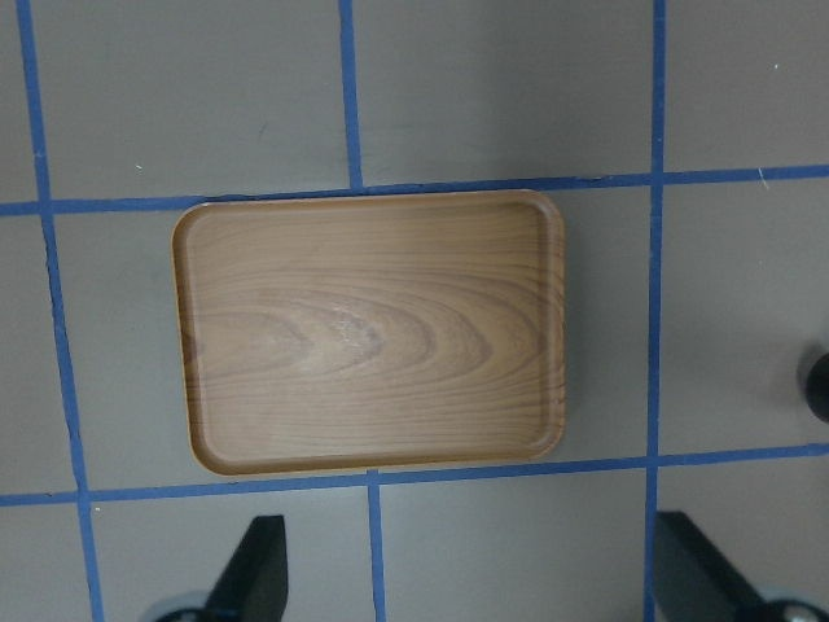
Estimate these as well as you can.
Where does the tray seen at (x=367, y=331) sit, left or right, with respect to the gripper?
left
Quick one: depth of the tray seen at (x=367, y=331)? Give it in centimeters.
49.1cm
